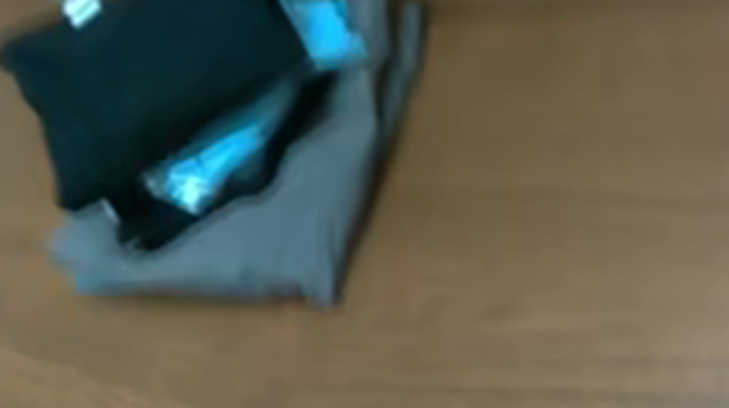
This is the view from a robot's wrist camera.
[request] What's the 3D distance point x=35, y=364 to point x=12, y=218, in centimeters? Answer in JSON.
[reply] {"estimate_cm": 22.3}
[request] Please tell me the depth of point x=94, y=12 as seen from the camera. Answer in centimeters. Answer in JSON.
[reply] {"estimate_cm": 71.8}
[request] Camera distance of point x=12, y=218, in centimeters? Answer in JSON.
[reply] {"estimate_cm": 98.0}
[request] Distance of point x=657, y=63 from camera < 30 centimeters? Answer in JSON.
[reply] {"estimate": false}
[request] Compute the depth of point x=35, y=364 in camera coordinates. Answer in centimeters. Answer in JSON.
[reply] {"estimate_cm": 81.7}
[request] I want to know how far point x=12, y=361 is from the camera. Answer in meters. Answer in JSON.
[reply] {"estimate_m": 0.838}
